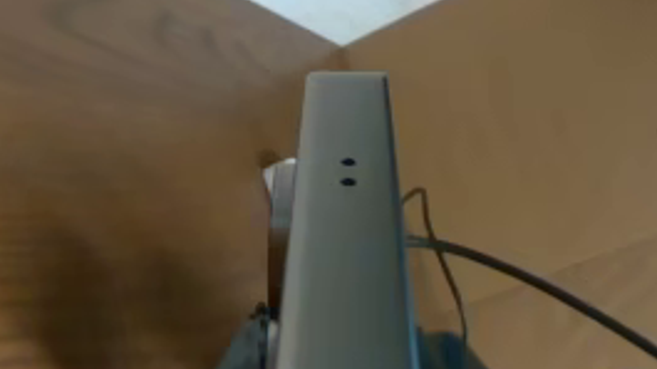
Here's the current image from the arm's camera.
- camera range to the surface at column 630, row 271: 103.3 cm
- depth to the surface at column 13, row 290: 42.1 cm
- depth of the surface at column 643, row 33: 104.7 cm
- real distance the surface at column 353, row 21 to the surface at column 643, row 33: 39.5 cm
